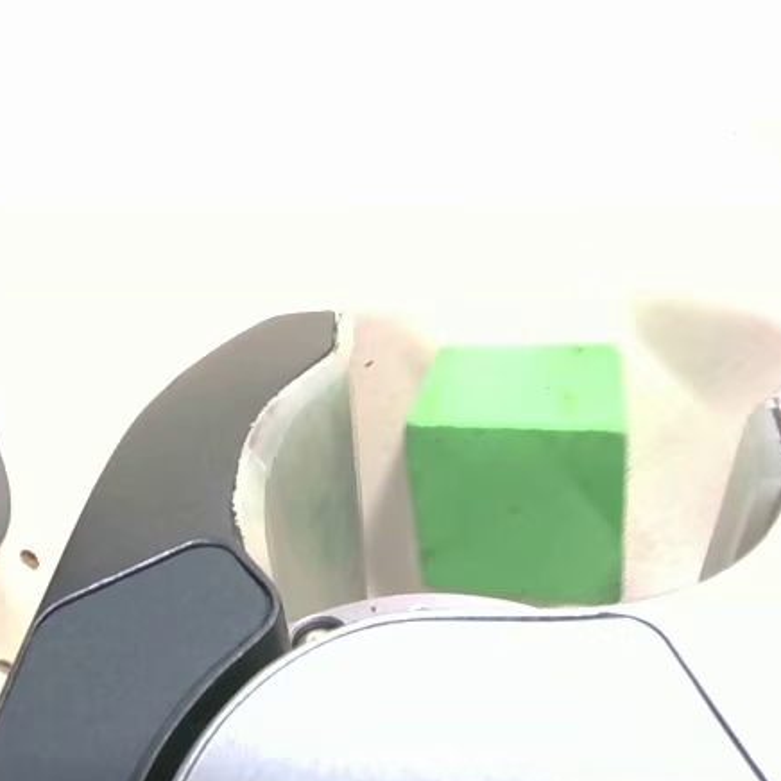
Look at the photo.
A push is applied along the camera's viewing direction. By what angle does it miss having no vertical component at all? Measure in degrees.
61 deg
